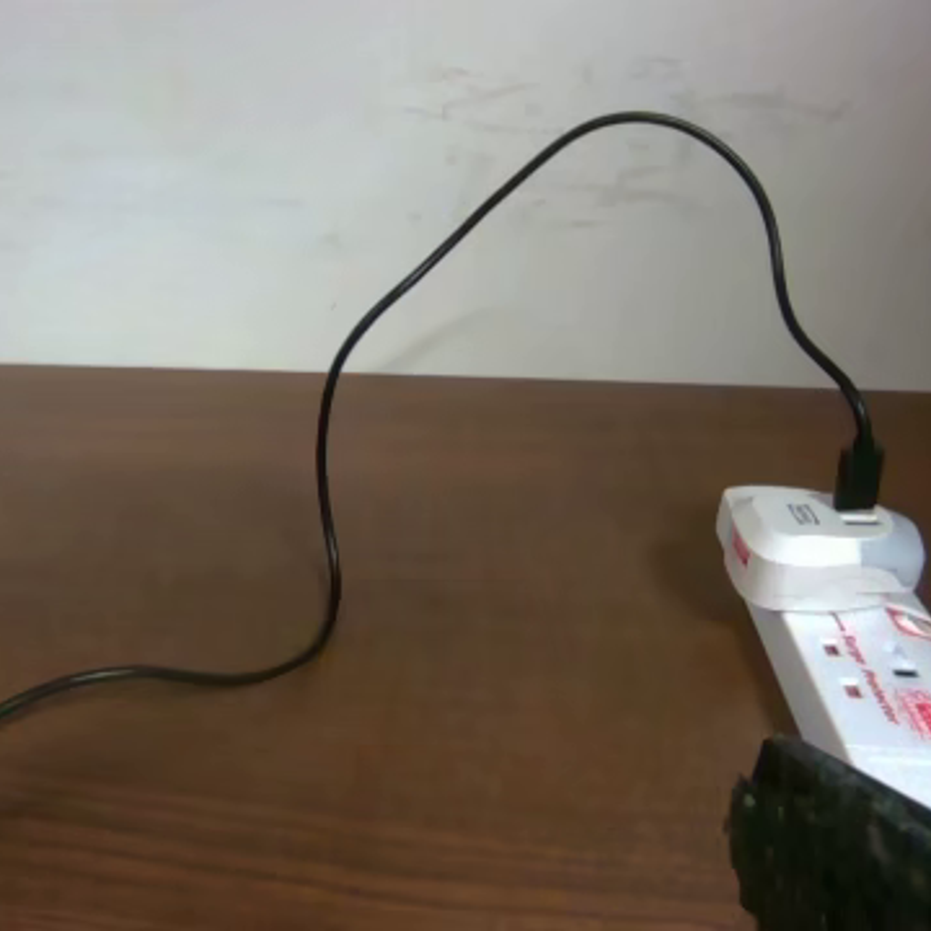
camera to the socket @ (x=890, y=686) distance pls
around 29.2 cm
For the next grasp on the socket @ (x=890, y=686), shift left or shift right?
right
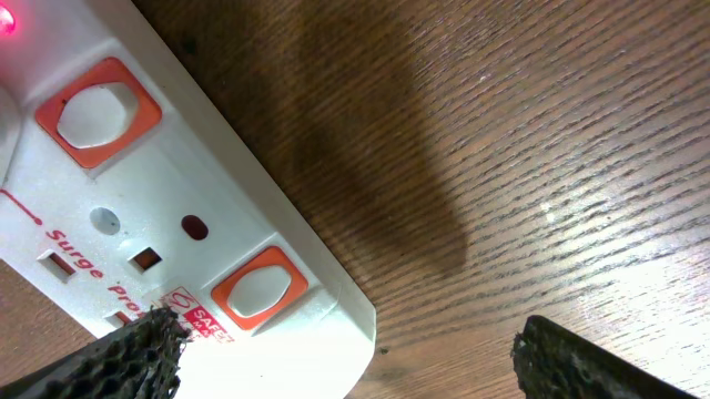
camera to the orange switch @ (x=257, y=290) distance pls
around 9.3 cm
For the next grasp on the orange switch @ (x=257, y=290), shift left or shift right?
left
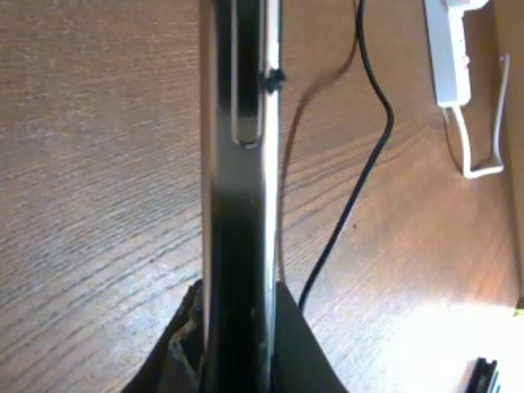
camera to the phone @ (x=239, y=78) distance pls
around 6.2 cm
